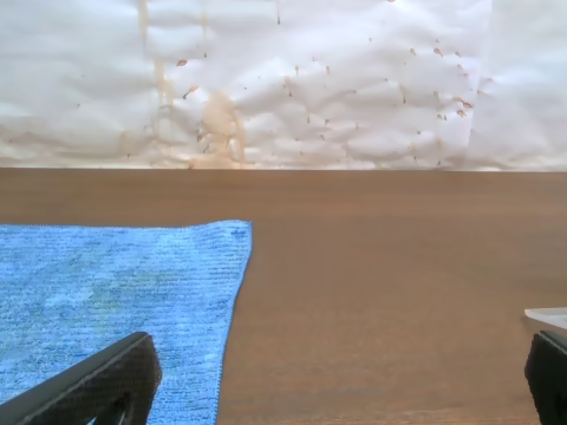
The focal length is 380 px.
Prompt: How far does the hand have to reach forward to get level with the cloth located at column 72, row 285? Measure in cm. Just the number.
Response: 20.2

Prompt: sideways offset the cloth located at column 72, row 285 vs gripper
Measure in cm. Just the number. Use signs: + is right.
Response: -25.9

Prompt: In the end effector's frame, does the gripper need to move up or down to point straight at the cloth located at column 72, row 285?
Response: down

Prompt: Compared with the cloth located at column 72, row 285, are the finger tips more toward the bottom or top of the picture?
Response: bottom

